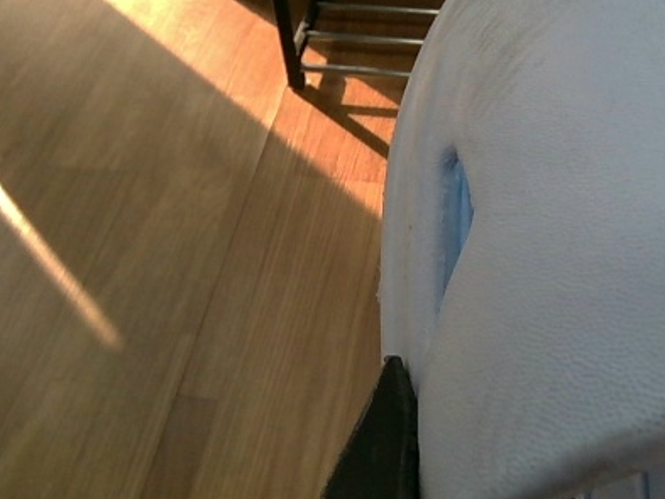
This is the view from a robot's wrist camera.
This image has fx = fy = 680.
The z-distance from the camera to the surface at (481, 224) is 7.7 cm.
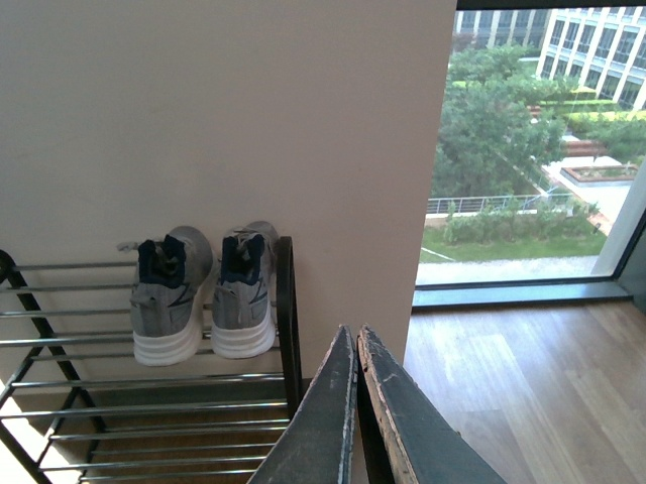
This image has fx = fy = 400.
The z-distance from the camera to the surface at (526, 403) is 108.4 cm.
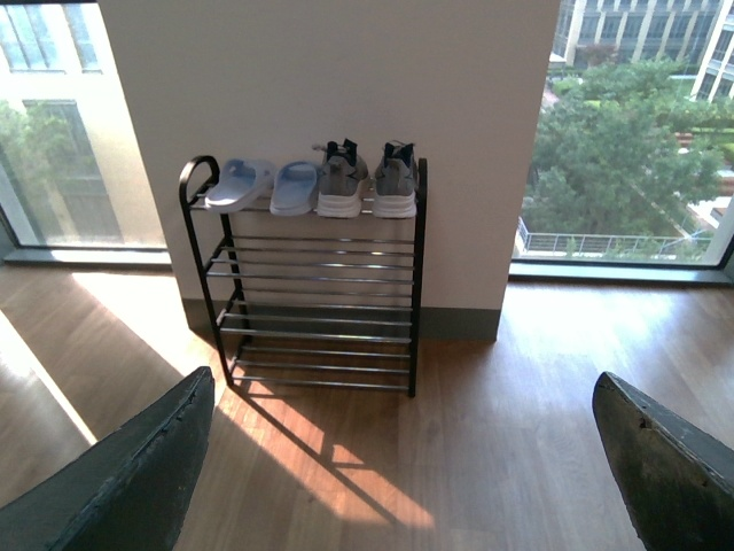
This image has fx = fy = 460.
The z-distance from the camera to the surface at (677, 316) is 142.6 cm.
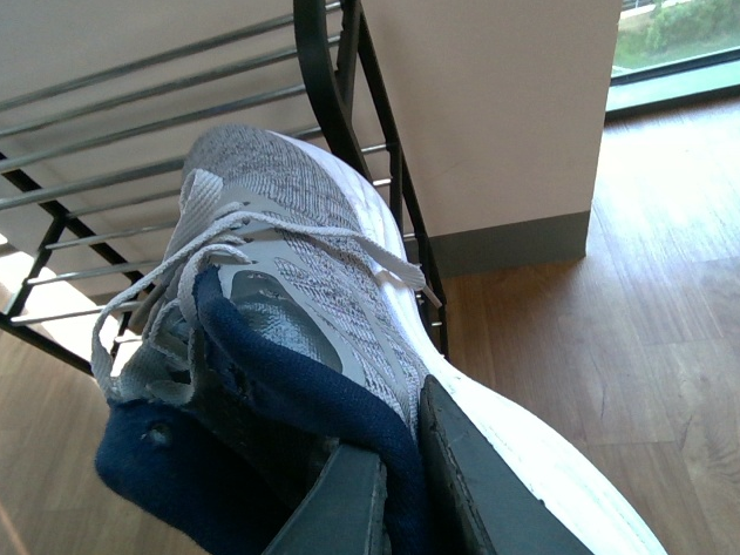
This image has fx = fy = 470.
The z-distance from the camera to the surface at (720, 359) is 61.4 cm.
